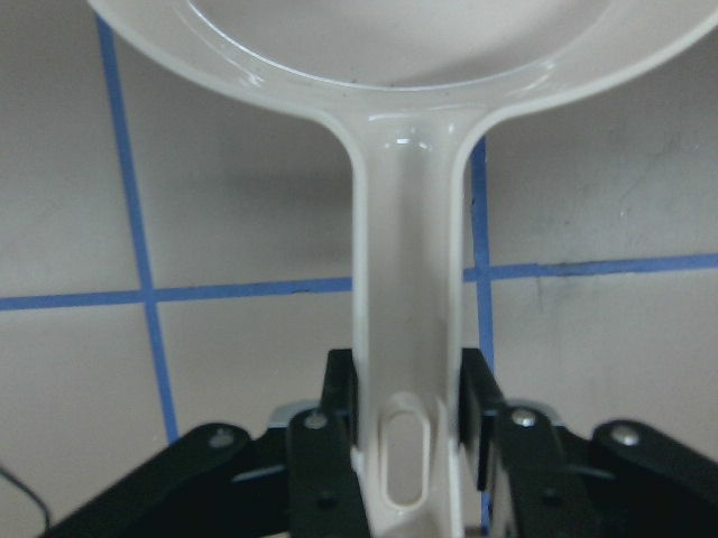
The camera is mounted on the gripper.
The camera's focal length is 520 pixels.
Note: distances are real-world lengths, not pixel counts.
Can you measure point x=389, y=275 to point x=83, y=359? about 331 millimeters
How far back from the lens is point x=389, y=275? about 152 millimeters
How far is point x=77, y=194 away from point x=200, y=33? about 248 millimeters
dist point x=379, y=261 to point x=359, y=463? about 58 millimeters
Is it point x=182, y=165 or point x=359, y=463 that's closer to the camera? point x=359, y=463
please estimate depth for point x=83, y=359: about 391 millimeters
